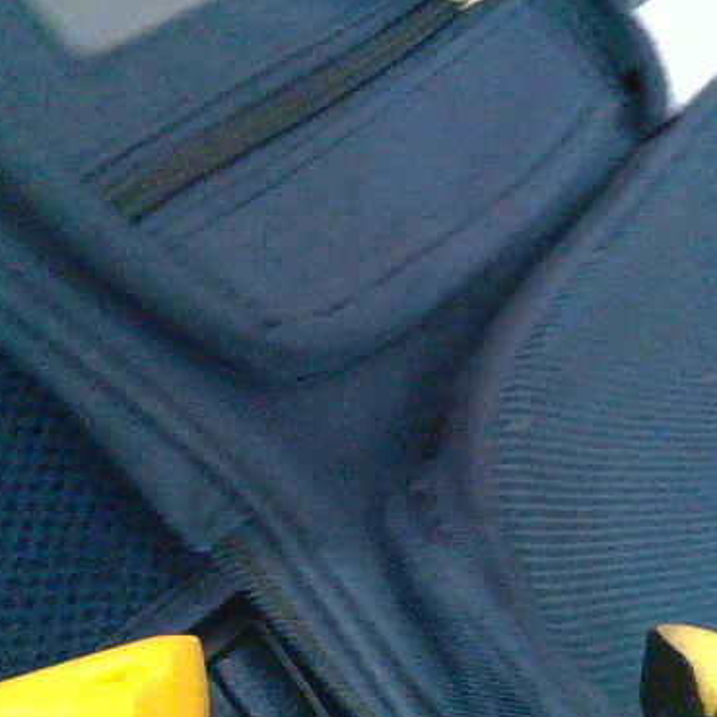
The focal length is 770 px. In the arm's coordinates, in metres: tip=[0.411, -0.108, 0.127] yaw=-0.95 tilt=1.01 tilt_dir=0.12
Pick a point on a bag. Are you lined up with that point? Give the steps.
Bag: at (385, 356)
Spot straight below the gripper: (216, 681)
Error right in the picture ≈ 0.015 m
Error up in the picture ≈ 0.058 m
Picture right, in the arm's axes = (cos(yaw), sin(yaw)) = (cos(-0.95), sin(-0.95)) = (0.582, -0.813)
Picture up, in the arm's axes = (-sin(yaw), cos(yaw)) = (0.813, 0.582)
Move = error right × picture right + error up × picture up = 0.015 × (0.582, -0.813) + 0.058 × (0.813, 0.582) = (0.056, 0.022) m
Goal = tip + move = (0.411, -0.108) + (0.056, 0.022) = (0.467, -0.086) m
Length of the move = √(0.056² + 0.022²) = 0.060 m
Lined up (within 0.02 m)? 0.060 ≥ 0.02, so no
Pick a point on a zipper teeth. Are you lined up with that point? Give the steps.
Zipper teeth: at (224, 142)
Spot straight below the gripper: (216, 681)
Error right in the picture ≈ -0.022 m
Error up in the picture ≈ 0.090 m
Picture right, in the arm's axes = (cos(yaw), sin(yaw)) = (cos(-0.95), sin(-0.95)) = (0.582, -0.813)
Picture up, in the arm's axes = (-sin(yaw), cos(yaw)) = (0.813, 0.582)
Move = error right × picture right + error up × picture up = -0.022 × (0.582, -0.813) + 0.090 × (0.813, 0.582) = (0.060, 0.070) m
Goal = tip + move = (0.411, -0.108) + (0.060, 0.070) = (0.471, -0.038) m
Length of the move = √(0.060² + 0.070²) = 0.092 m
Lined up (within 0.02 m)? 0.092 ≥ 0.02, so no
